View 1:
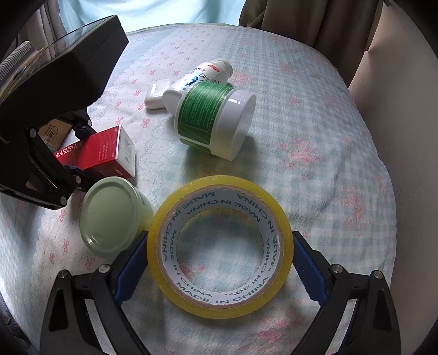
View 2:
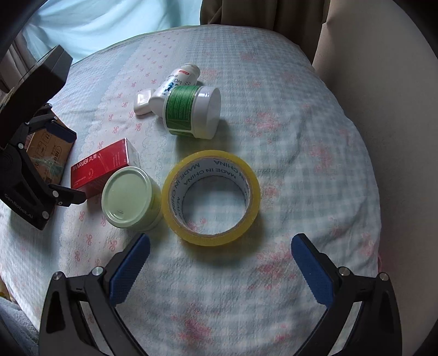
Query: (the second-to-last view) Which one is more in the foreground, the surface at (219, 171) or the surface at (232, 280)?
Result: surface at (232, 280)
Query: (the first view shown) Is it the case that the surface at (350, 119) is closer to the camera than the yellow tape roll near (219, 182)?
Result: no
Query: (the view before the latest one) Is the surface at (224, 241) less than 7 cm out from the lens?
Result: no
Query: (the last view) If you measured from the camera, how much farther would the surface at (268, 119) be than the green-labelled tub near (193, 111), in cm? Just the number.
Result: 5.7
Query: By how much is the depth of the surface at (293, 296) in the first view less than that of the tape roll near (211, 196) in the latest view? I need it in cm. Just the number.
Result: 7.3
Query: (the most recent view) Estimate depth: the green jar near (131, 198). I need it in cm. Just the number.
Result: 15.7
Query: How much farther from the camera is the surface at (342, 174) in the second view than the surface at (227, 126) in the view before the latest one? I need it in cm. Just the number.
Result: 7.2
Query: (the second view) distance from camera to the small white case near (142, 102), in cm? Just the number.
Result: 22.8
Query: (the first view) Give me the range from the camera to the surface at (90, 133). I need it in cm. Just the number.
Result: 12.9
